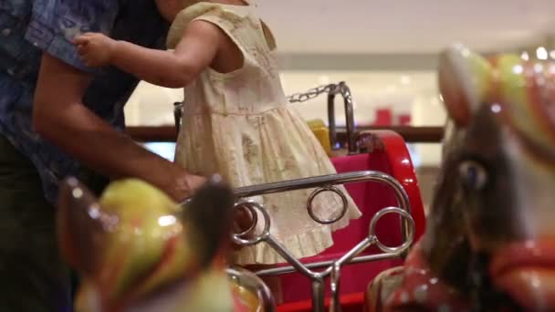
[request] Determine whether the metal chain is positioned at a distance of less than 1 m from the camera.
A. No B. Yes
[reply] A
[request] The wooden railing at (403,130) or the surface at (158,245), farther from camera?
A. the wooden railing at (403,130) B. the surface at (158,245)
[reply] A
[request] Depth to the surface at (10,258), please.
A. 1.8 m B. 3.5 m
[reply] A
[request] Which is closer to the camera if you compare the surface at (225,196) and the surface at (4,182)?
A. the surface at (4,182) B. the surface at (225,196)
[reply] B
